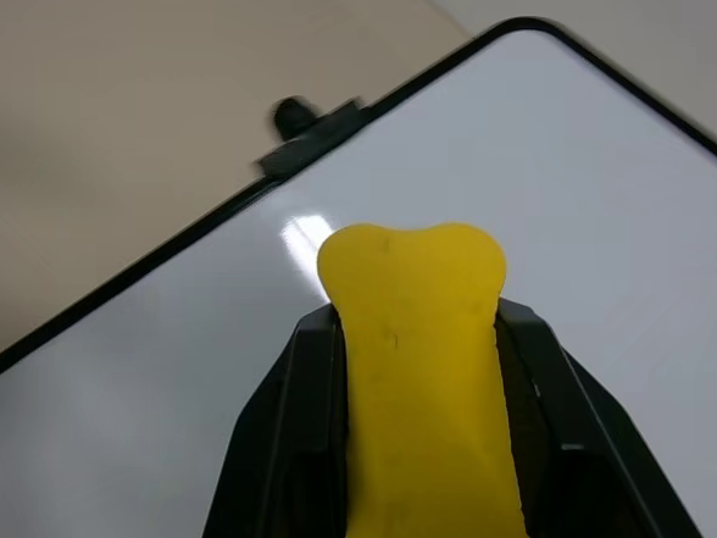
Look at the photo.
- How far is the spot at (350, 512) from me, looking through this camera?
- About 0.074 meters.
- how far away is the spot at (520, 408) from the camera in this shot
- The depth is 0.075 meters.
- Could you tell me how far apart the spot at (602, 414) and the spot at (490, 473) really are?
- 0.019 meters or so.
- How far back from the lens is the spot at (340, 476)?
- That's 0.069 meters.
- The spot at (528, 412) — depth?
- I'd say 0.071 meters.
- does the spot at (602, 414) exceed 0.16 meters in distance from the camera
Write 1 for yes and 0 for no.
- 0
